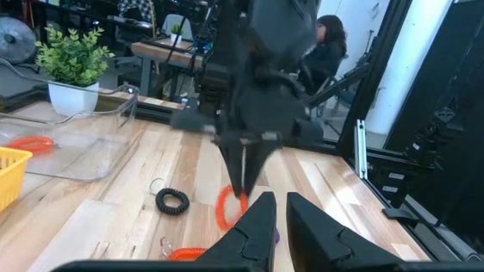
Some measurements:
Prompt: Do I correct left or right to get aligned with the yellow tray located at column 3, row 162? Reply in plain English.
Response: I'm going with left.

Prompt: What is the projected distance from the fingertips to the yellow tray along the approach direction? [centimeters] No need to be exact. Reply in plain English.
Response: 19 centimeters.

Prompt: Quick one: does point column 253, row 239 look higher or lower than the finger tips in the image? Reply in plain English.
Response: Point column 253, row 239 is lower in the image.

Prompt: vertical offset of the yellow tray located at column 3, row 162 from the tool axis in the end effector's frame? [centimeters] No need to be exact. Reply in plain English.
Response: The gripper should go 6 centimeters down.

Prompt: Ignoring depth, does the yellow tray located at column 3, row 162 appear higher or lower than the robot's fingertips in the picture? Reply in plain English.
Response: In the picture, the yellow tray located at column 3, row 162 appears higher than the robot's fingertips.

